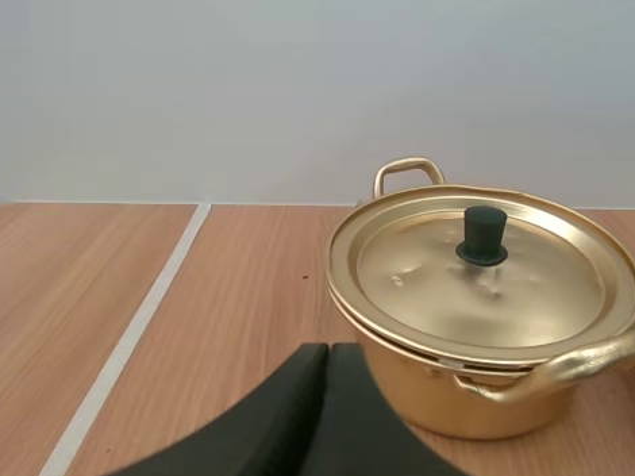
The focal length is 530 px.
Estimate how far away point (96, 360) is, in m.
0.320
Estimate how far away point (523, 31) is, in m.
0.421
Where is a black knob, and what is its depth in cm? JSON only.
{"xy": [484, 237], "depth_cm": 27.4}
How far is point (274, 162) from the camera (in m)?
0.479
